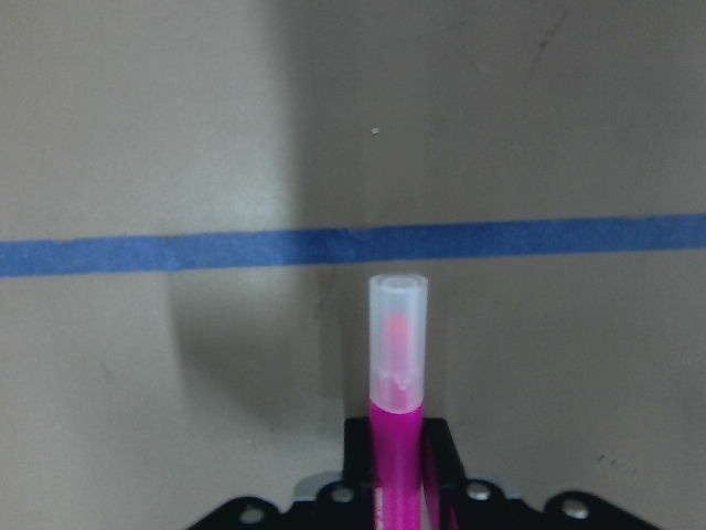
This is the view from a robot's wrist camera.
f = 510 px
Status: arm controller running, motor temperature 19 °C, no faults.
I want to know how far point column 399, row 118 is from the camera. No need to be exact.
It's 13 centimetres away.
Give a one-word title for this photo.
Gripping
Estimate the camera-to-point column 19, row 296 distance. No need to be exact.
Looks like 14 centimetres.
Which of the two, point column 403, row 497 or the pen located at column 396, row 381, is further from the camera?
Looks like the pen located at column 396, row 381.
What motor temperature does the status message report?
19 °C
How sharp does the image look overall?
It looks slightly soft and grainy.
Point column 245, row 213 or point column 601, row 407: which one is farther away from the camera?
Point column 601, row 407 lies farther out.
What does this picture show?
A black gripper holds a bright pink marker with a clear cap above a plain greyish surface crossed by a strip of blue tape.
